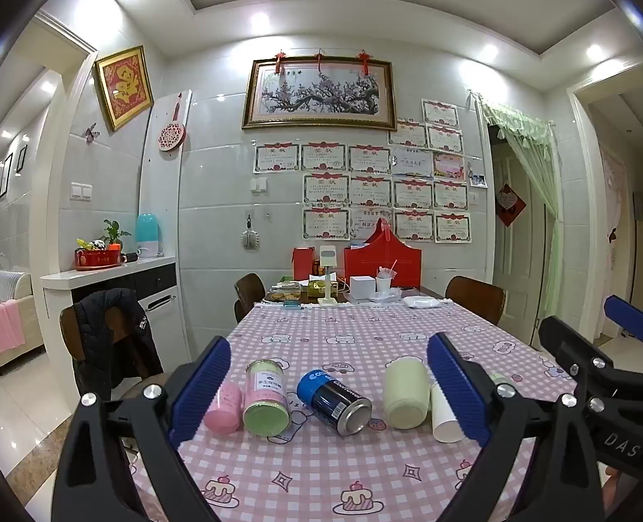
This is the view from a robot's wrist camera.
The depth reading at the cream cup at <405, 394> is 315 mm.
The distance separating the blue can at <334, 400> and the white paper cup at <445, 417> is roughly 157 mm.
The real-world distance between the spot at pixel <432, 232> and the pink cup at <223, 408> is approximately 1539 mm.
